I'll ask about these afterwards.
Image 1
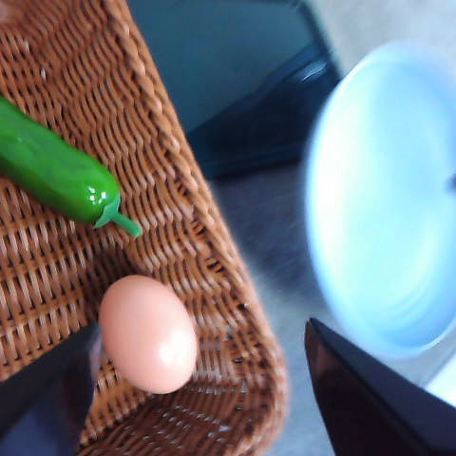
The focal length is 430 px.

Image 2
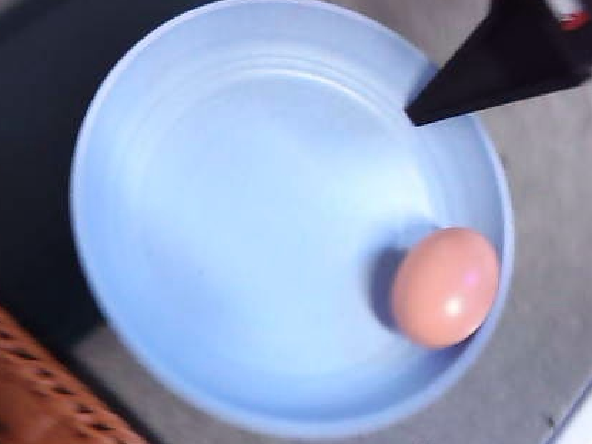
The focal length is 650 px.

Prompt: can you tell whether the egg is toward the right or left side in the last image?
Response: right

